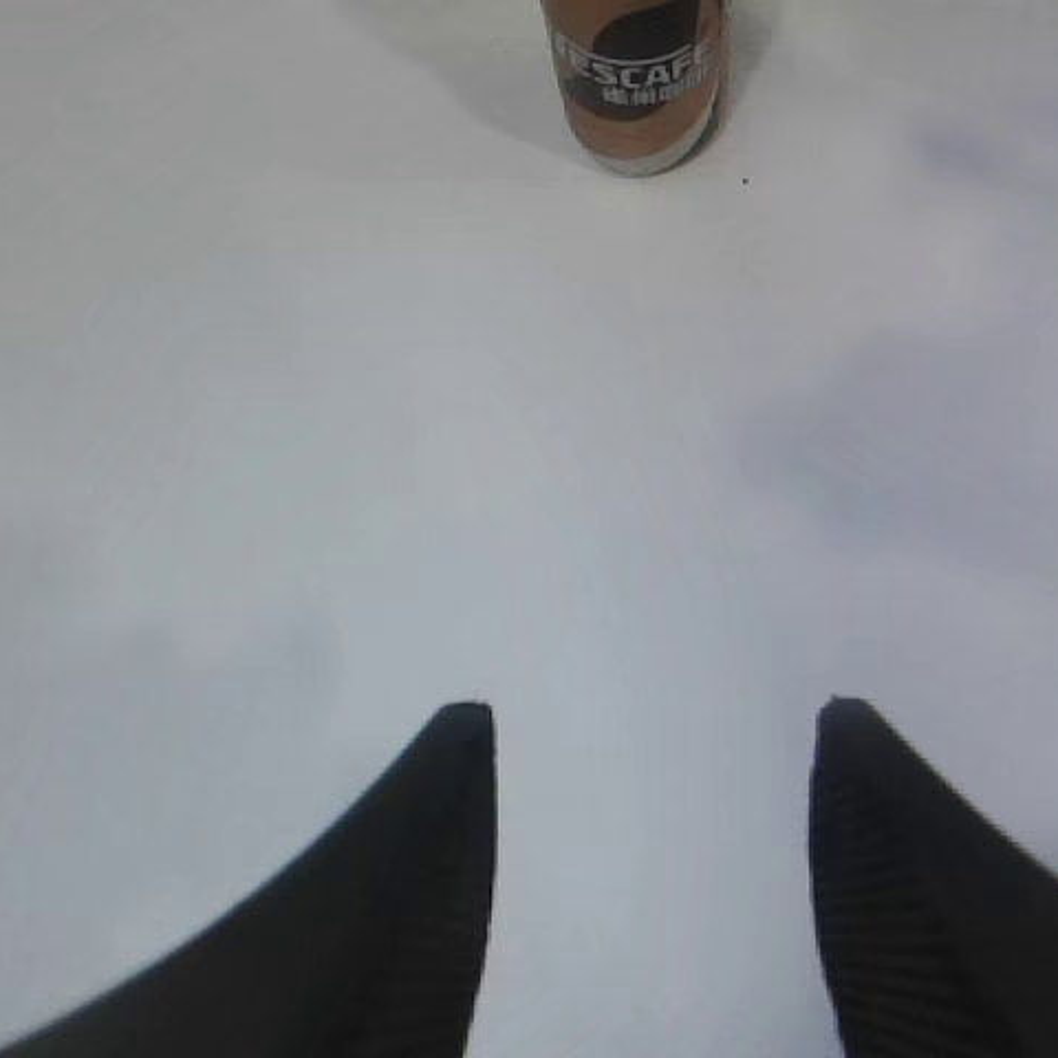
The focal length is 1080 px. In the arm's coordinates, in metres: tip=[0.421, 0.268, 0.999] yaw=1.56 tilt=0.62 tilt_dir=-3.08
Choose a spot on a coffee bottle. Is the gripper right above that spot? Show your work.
Coffee bottle: pixel (635, 76)
Going straight down, the gripper lands at: (679, 776)
Error right in the image ≈ -0.011 m
Error up in the image ≈ 0.203 m
Image right, in the arm's axes = (cos(yaw), sin(yaw)) = (cos(1.56), sin(1.56)) = (0.011, 1.000)
Image up, in the arm's axes = (-sin(yaw), cos(yaw)) = (-1.000, 0.011)
Move = error right × image right + error up × image up = -0.011 × (0.011, 1.000) + 0.203 × (-1.000, 0.011) = (-0.203, -0.009) m
Target = tip + move = (0.421, 0.268) + (-0.203, -0.009) = (0.218, 0.259) m
Length of the move = √((-0.203)² + (-0.009)²) = 0.203 m
Lined up (within 0.02 m)? 0.203 ≥ 0.02, so no
